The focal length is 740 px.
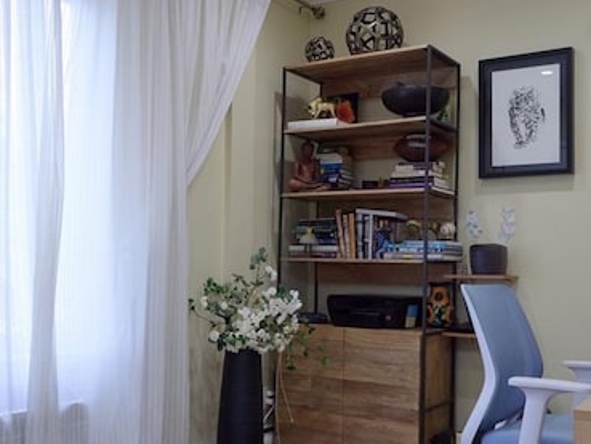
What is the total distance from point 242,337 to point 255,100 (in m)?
1.32

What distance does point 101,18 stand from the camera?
2877 mm

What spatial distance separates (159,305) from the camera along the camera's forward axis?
120 inches

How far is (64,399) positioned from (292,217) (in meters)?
1.86

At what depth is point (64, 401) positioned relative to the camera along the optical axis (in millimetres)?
2668

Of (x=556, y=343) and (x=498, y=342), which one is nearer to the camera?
(x=498, y=342)

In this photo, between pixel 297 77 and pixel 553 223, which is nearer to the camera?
pixel 553 223

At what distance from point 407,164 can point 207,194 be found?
40.7 inches

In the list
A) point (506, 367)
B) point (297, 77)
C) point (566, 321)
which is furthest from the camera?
point (297, 77)

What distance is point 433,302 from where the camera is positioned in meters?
3.77

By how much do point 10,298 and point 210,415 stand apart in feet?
4.64

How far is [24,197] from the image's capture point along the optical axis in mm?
2538

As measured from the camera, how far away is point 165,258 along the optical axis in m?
3.07

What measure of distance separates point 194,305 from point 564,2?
2.32m

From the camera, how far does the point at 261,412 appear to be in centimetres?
334

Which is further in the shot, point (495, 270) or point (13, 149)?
point (495, 270)

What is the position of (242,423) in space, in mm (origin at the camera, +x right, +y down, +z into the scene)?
(-238, 908, 3287)

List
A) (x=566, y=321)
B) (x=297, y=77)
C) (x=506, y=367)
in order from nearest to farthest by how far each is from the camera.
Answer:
(x=506, y=367) < (x=566, y=321) < (x=297, y=77)

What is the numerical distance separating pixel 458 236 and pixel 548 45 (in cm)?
104

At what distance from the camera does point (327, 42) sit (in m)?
4.09

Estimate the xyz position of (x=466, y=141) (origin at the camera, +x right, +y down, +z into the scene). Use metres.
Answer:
(0.89, -0.42, 3.91)

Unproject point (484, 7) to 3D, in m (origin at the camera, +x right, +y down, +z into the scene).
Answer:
(0.98, -1.11, 3.90)

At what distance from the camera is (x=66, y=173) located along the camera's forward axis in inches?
108
